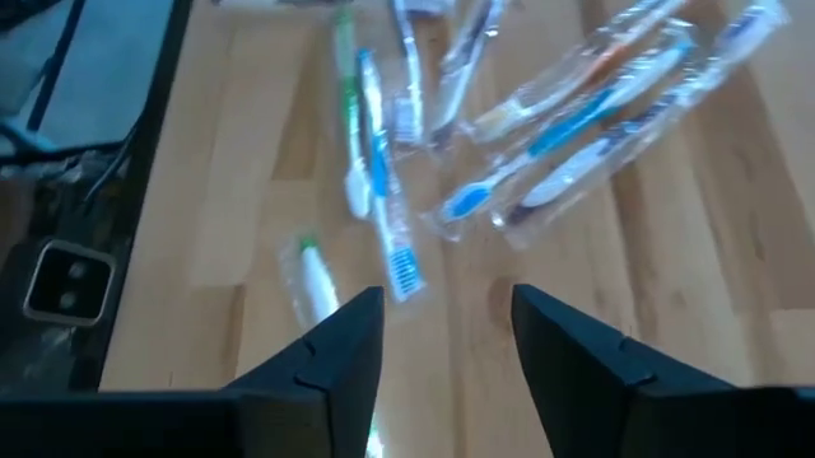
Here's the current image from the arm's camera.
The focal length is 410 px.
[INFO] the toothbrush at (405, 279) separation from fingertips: 12cm
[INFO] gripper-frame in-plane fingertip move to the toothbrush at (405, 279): left 2cm, down 5cm
